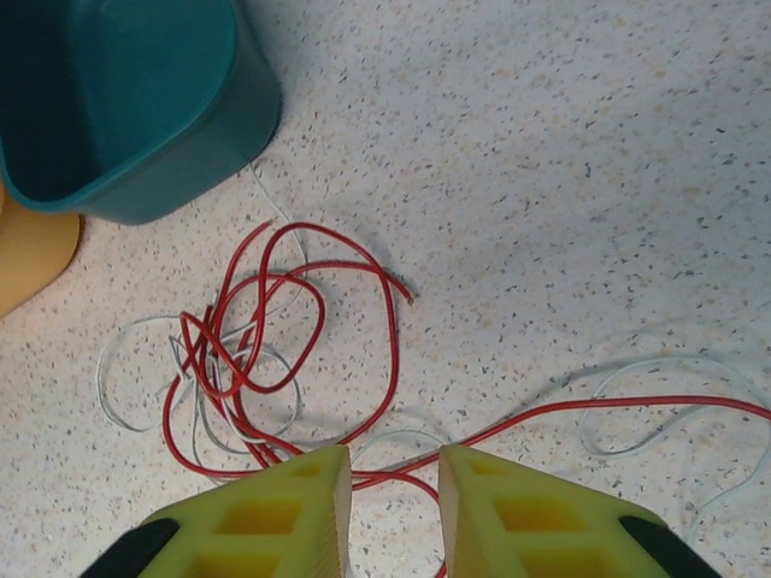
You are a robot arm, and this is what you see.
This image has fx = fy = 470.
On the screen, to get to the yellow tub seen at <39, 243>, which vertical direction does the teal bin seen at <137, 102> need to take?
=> down
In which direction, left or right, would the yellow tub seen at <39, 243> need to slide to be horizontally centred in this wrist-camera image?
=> right
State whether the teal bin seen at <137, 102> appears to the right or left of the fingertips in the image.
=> left
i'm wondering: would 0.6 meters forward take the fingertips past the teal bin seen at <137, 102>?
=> yes
